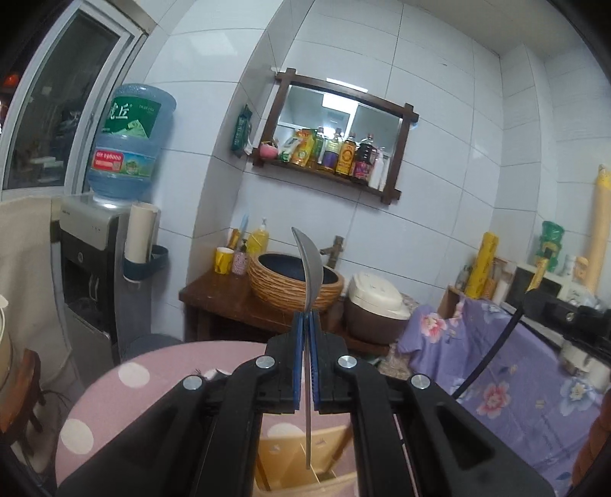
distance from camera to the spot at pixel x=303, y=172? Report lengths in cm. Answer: 109.7 cm
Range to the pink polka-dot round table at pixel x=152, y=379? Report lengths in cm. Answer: 34.4 cm
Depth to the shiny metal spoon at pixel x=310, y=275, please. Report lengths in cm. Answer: 12.0 cm
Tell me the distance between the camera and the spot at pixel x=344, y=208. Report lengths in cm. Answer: 113.1 cm
